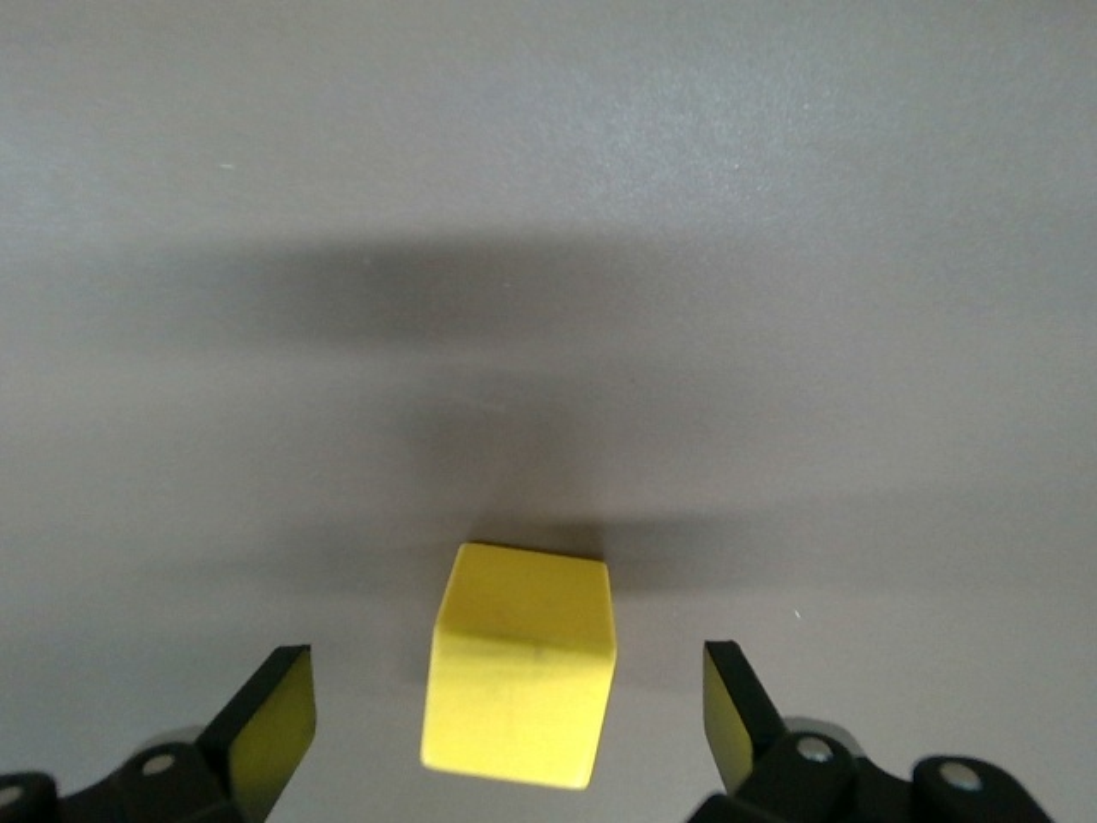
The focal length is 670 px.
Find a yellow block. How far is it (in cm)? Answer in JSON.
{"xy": [523, 652], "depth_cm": 17.8}
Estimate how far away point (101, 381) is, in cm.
20.9
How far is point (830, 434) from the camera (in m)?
0.21
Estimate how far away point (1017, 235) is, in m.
0.19
